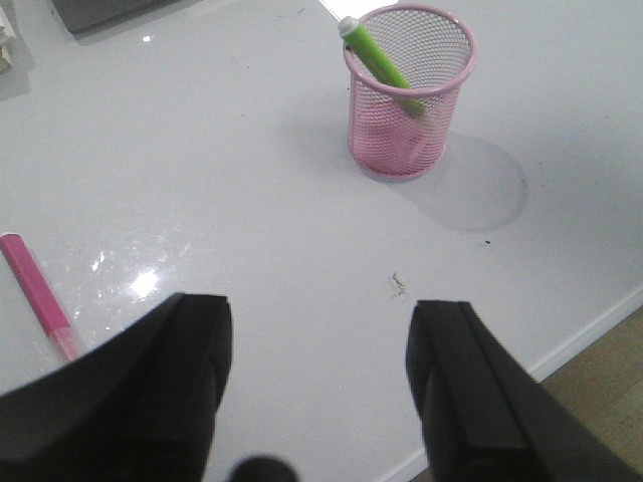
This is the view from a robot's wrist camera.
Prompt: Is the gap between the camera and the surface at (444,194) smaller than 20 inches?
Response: yes

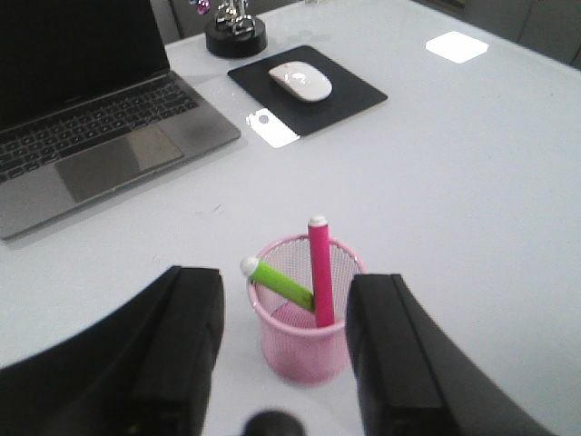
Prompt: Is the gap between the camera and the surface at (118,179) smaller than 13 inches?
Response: no

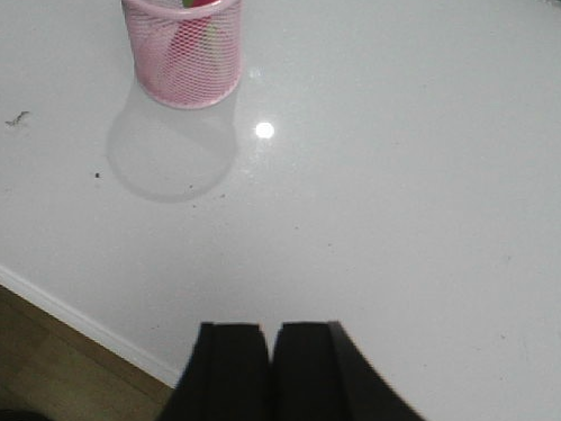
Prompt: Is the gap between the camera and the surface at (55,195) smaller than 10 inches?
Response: no

